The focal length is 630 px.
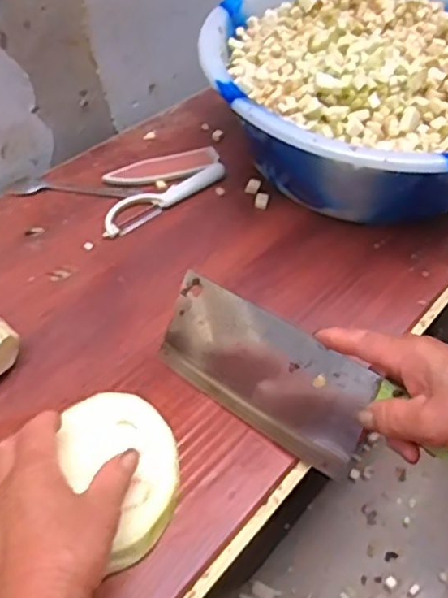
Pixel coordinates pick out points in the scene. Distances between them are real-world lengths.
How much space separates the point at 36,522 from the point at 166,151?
0.43m

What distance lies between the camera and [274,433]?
18.93 inches

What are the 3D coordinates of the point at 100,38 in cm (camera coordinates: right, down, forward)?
(-13.3, -28.2, 67.4)

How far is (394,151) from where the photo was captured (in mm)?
518

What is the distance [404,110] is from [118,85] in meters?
0.34

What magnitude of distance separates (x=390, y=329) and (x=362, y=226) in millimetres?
115

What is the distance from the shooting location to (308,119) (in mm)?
546

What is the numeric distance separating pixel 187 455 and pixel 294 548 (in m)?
0.29

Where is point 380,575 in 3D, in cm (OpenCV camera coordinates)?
(16.6, 28.3, 68.8)

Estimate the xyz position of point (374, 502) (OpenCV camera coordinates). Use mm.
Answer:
(172, 224, 731)

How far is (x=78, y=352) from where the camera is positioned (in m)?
0.53

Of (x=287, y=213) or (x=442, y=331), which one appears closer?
(x=287, y=213)

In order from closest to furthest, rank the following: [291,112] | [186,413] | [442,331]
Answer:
[186,413], [291,112], [442,331]

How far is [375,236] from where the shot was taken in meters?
0.61

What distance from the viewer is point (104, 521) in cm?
38.2

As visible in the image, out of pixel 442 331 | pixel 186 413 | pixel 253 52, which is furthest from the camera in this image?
pixel 442 331

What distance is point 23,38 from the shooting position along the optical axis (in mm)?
609

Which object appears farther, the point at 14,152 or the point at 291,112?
the point at 14,152

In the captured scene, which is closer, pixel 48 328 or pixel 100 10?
pixel 48 328

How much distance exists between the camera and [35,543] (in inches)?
14.16

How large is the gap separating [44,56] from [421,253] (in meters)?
0.42

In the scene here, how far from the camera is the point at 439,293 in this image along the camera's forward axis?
574 mm

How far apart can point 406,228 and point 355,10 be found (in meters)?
0.26
